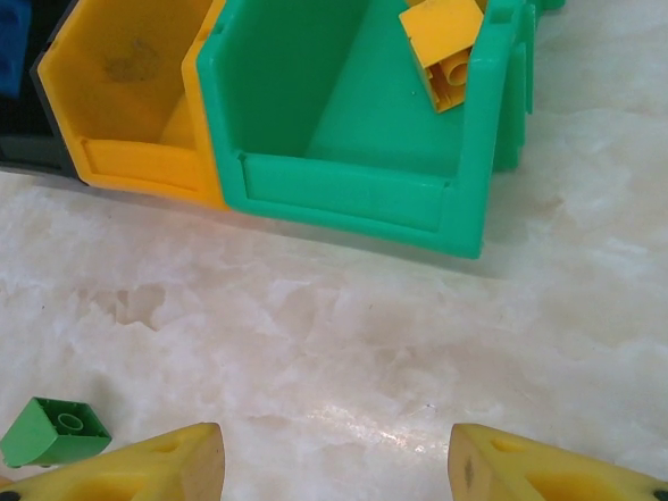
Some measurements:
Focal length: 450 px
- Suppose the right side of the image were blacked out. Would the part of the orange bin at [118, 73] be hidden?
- no
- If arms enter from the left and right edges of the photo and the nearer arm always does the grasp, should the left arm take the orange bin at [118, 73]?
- yes
